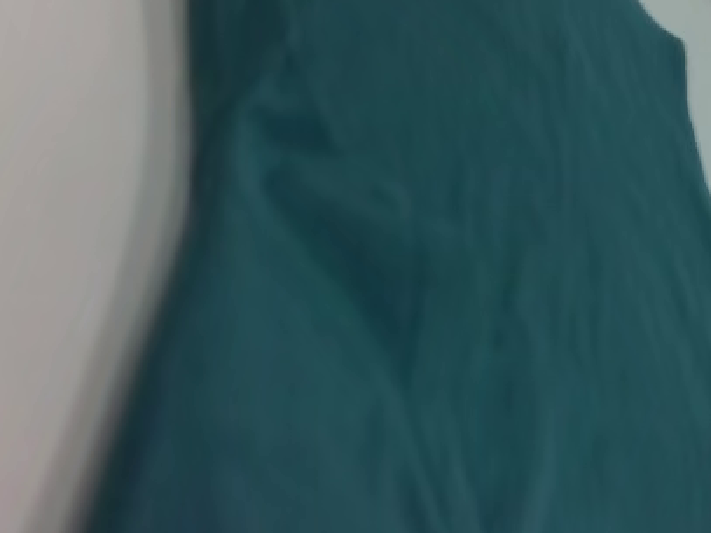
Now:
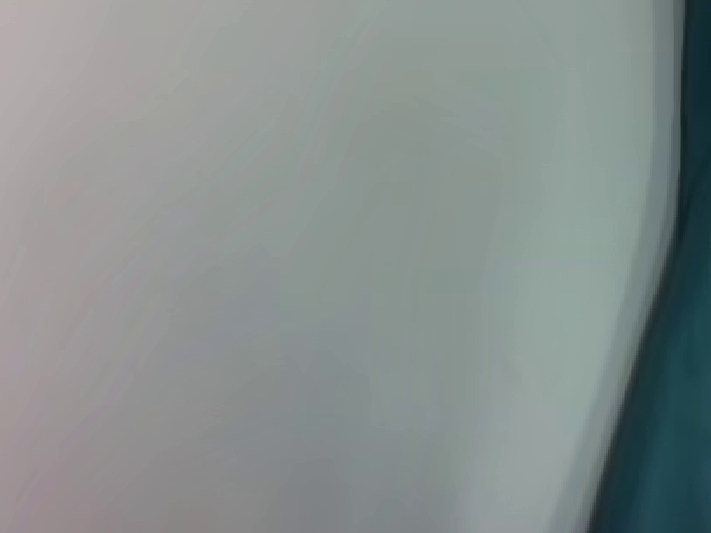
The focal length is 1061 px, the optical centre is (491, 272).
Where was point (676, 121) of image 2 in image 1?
[182, 92]
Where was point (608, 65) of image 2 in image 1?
[67, 38]
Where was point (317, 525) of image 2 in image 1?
out of view
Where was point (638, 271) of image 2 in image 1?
[128, 270]
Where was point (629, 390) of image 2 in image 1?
[118, 410]
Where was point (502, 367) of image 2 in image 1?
out of view
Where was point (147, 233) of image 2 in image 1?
out of view
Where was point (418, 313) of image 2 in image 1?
out of view
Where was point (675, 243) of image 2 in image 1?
[186, 230]
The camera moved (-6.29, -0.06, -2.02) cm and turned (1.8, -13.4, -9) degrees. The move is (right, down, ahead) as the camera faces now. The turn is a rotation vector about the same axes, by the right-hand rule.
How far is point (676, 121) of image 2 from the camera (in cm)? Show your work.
In image 1: (182, 92)
Lens distortion: small
Without the rotation = (182, 92) rotated by (-1.8, 13.4, 9) degrees = (466, 107)
Shift in x = 466 - 676 = -210 px
Pixels from centre = 466 - 491 = -25 px
Depth = (focal length × move right - pixels from centre × move ahead) / shift = (1061 × (-6.29) - (-25) × (-2.02)) / (-210) = (-6673.69 - 50.5) / (-210) = -6724.19 / (-210) = 32.0 cm
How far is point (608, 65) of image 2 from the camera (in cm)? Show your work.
In image 1: (67, 38)
Lens distortion: small
Without the rotation = (67, 38) rotated by (-1.8, 13.4, 9) degrees = (371, 45)
Shift in x = 371 - 608 = -237 px
Pixels from centre = 371 - 491 = -120 px
Depth = (focal length × move right - pixels from centre × move ahead) / shift = (1061 × (-6.29) - (-120) × (-2.02)) / (-237) = (-6673.69 - 242.4) / (-237) = -6916.09 / (-237) = 29.2 cm
